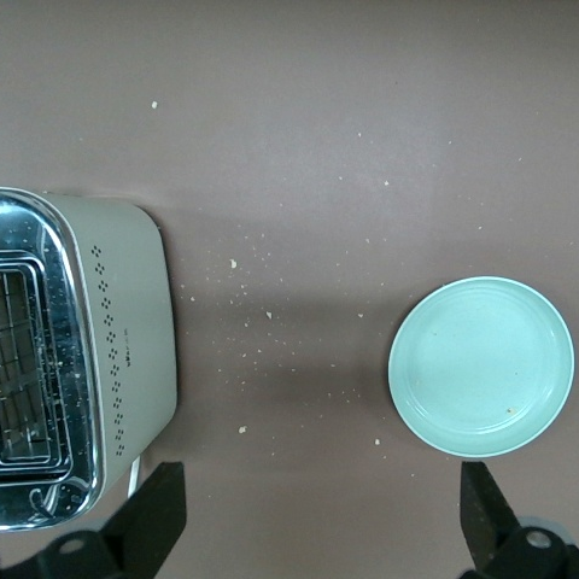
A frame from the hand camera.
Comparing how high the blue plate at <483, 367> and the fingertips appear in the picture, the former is higher.
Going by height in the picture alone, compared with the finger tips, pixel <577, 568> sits lower.
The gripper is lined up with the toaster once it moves 7.3in to the left and 0.6in up.
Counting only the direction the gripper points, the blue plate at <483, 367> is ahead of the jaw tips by 13.6in.
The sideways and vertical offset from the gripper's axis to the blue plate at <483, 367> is 6.0in to the right and 1.9in down.
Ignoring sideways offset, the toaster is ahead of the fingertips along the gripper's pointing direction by 6.1in.
